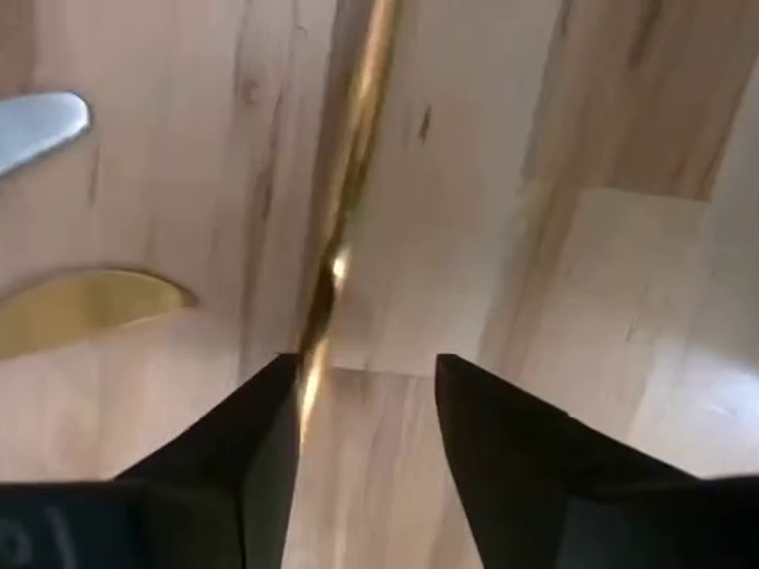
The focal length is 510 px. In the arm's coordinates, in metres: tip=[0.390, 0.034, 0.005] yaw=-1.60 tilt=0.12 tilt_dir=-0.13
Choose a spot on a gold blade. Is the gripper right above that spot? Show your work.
Gold blade: pixel (32, 323)
Spot straight below the gripper: (371, 351)
Gap right in the image ≈ -0.075 m
Gap up in the image ≈ 0.009 m
Image right, in the arm's axes = (cos(yaw), sin(yaw)) = (cos(-1.60), sin(-1.60)) = (-0.029, -1.000)
Image up, in the arm's axes = (-sin(yaw), cos(yaw)) = (1.000, -0.029)
Move = gap right × image right + gap up × image up = -0.075 × (-0.029, -1.000) + 0.009 × (1.000, -0.029) = (0.011, 0.075) m
Goal = tip + move = (0.390, 0.034) + (0.011, 0.075) = (0.401, 0.109) m
Length of the move = √(0.011² + 0.075²) = 0.076 m
Lined up (within 0.02 m)? 0.076 ≥ 0.02, so no
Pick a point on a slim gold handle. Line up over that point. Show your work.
Slim gold handle: pixel (340, 237)
Spot straight below the gripper: (371, 351)
Gap right in the image ≈ -0.008 m
Gap up in the image ≈ 0.028 m
Image right, in the arm's axes = (cos(yaw), sin(yaw)) = (cos(-1.60), sin(-1.60)) = (-0.029, -1.000)
Image up, in the arm's axes = (-sin(yaw), cos(yaw)) = (1.000, -0.029)
Move = gap right × image right + gap up × image up = -0.008 × (-0.029, -1.000) + 0.028 × (1.000, -0.029) = (0.028, 0.007) m
Goal = tip + move = (0.390, 0.034) + (0.028, 0.007) = (0.418, 0.041) m
Length of the move = √(0.028² + 0.007²) = 0.029 m
Already lined up (within 0.02 m)? 0.029 ≥ 0.02, so no
